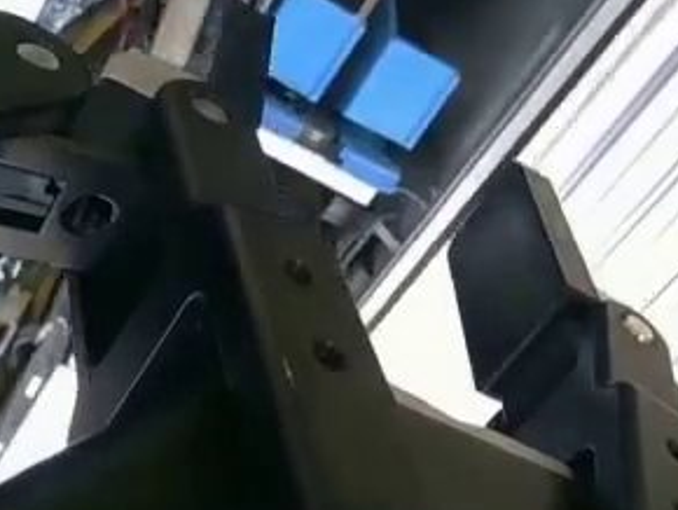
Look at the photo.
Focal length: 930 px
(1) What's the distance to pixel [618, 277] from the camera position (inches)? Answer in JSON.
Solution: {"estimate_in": 19}
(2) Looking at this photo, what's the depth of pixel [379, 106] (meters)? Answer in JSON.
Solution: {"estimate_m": 0.24}
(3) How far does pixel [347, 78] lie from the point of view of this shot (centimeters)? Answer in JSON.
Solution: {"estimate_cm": 25}
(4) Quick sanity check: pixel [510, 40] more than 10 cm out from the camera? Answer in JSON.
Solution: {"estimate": true}
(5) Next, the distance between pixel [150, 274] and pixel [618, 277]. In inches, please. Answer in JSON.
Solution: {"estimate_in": 16}
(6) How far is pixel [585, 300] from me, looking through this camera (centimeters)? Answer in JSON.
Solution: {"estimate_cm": 12}
